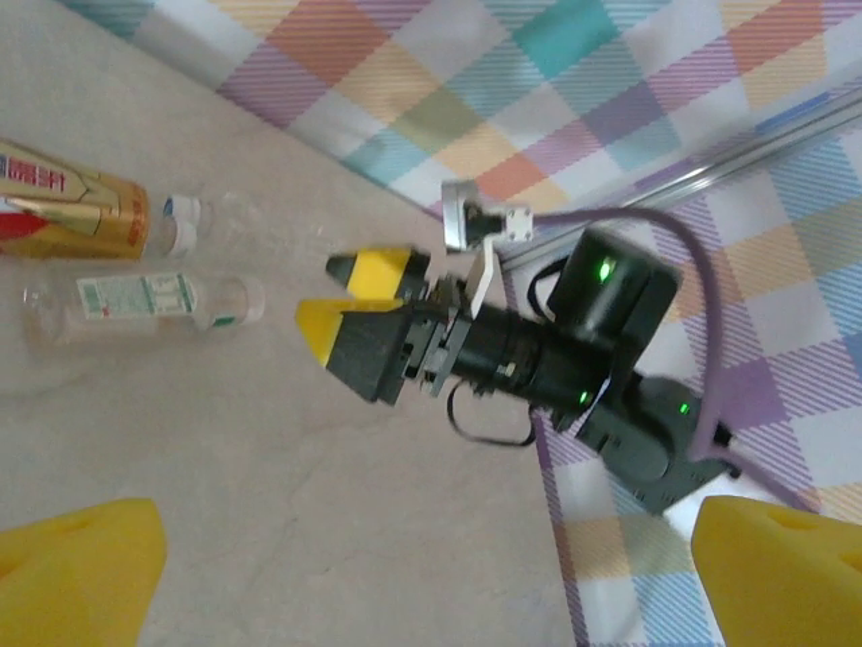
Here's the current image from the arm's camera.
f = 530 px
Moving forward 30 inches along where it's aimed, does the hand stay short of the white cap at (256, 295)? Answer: Nope.
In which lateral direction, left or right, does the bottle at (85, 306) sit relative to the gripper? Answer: left
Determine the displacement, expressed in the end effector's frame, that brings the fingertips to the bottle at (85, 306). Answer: Left 8.1 inches; down 2.2 inches; forward 8.8 inches.
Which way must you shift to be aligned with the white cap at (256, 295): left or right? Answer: left
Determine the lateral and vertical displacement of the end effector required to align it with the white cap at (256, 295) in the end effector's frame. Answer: Left 5.5 inches; down 3.9 inches.
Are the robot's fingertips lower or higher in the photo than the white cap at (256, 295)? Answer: Lower.
